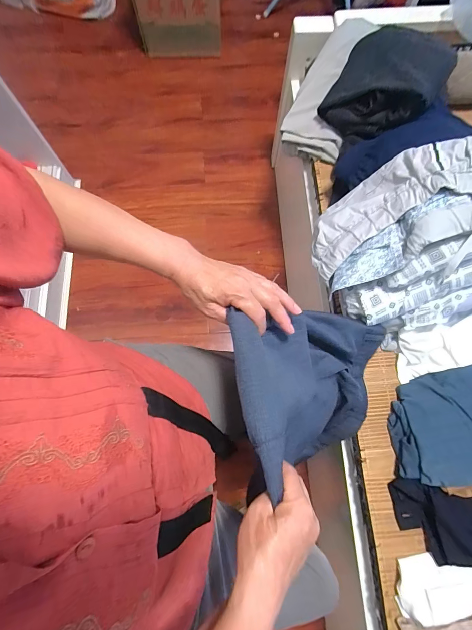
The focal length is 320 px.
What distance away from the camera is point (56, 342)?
9.51 inches

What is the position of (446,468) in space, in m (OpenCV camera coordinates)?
(0.355, 0.258, 0.532)

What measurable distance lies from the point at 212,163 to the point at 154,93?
368mm

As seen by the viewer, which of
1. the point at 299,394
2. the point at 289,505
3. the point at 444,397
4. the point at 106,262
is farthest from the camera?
the point at 106,262

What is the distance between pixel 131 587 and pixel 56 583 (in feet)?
0.178

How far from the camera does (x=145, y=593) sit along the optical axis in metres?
0.230

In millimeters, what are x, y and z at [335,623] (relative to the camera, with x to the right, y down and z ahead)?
(299, 929, 949)

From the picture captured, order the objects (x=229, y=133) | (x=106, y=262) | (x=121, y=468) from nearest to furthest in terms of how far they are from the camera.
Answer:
(x=121, y=468)
(x=106, y=262)
(x=229, y=133)

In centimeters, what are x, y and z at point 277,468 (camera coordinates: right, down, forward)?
(4.1, 15.3, 31.6)

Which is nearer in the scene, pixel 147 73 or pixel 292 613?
pixel 292 613

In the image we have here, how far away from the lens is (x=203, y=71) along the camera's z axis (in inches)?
50.13

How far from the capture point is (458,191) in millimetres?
463

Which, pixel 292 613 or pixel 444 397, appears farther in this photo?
pixel 444 397

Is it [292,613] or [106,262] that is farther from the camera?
[106,262]

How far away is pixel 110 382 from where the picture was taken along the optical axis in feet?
0.866

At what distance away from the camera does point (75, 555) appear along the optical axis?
20.0 cm

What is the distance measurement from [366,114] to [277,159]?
1.828ft

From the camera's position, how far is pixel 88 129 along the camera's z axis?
1.229 m

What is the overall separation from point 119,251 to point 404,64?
0.726 m

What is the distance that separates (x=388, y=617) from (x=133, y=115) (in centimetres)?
166.5

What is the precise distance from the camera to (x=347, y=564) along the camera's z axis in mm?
991

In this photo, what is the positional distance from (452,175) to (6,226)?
578mm

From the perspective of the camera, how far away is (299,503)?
30.2 cm
